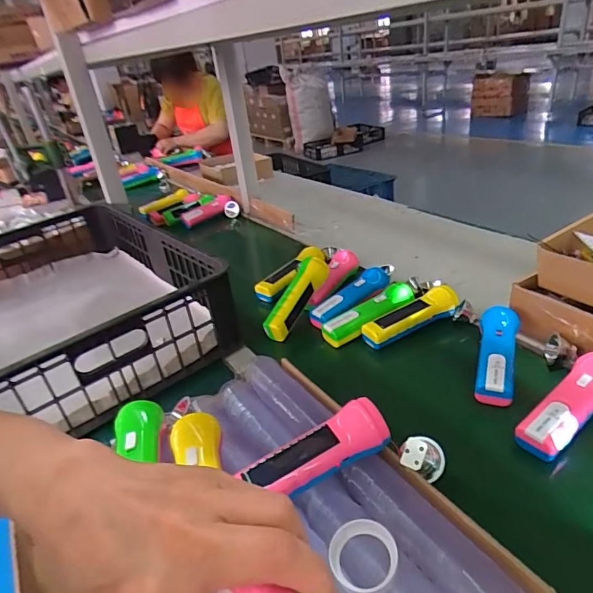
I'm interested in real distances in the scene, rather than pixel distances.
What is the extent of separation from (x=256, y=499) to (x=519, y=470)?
40.9cm

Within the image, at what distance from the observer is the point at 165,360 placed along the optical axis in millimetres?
633

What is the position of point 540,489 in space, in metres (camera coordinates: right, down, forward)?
(0.259, 0.206, 0.475)

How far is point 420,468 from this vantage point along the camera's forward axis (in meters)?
0.42

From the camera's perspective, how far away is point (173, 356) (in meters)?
0.64

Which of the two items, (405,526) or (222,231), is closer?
(405,526)

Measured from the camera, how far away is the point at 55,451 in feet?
0.82

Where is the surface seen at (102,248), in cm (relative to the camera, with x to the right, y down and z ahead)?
(-47.3, -11.6, 108.9)

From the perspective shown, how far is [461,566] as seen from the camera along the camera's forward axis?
13.78 inches

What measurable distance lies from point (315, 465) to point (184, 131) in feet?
8.54

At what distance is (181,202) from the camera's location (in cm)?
136.9

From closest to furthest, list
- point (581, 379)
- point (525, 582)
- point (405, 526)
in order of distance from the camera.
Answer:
point (525, 582), point (405, 526), point (581, 379)

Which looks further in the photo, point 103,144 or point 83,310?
point 103,144

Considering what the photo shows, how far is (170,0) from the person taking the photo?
51.5cm

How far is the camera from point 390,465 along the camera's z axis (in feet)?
1.41

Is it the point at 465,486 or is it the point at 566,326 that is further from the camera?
the point at 566,326

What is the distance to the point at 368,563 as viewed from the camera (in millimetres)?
374

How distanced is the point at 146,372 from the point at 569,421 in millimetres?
522

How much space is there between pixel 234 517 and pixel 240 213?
1154 millimetres

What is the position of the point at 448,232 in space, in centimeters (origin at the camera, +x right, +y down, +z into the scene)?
(35.5, -15.0, 104.4)

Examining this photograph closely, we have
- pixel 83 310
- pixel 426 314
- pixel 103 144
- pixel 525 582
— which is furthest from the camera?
pixel 103 144

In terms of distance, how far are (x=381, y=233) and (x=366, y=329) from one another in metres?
0.48

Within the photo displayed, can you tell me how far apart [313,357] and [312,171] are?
5.725 feet
